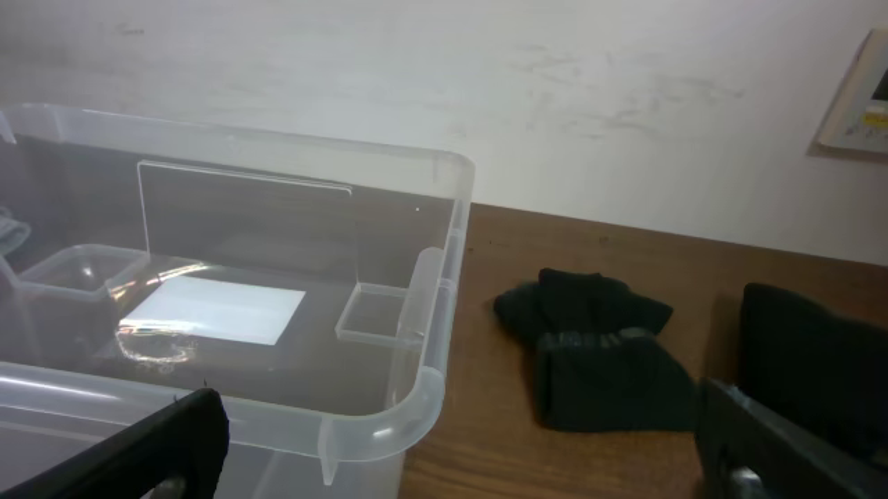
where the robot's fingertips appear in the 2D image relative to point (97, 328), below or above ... below
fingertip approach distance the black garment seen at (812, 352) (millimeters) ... 201
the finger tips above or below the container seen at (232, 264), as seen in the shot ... below
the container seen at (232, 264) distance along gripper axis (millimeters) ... 304
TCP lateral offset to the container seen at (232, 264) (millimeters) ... 197 left
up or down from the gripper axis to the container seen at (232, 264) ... down
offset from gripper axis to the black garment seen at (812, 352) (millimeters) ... 277 right, then 139 down
